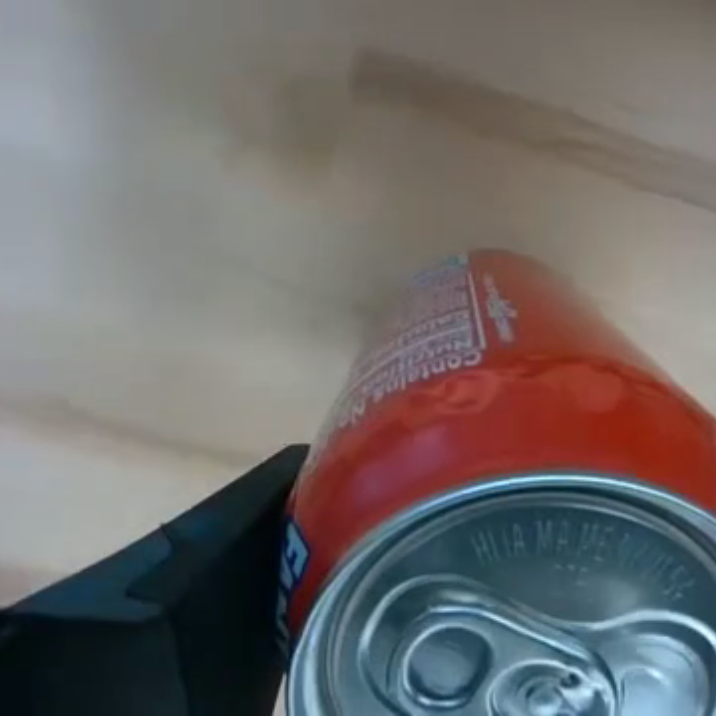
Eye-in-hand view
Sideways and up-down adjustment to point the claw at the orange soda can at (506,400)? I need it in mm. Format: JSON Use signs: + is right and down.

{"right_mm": -4, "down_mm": -25}

